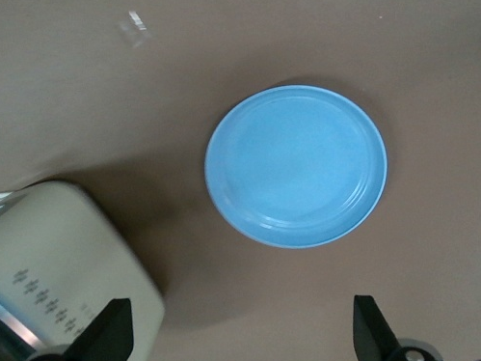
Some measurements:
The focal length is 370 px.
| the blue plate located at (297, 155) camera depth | 42 centimeters. |
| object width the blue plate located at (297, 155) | 20 centimeters. |
